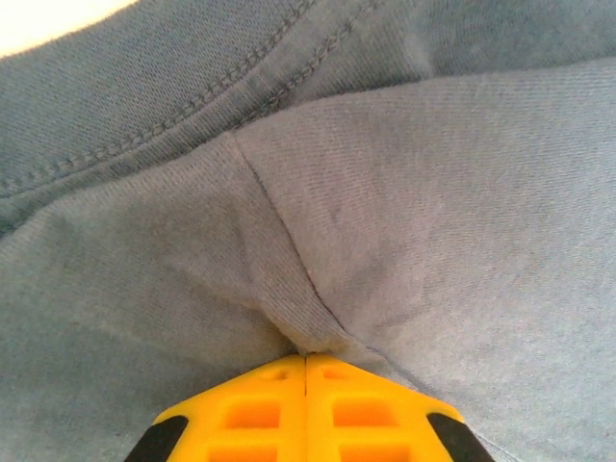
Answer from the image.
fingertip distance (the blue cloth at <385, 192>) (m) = 0.049
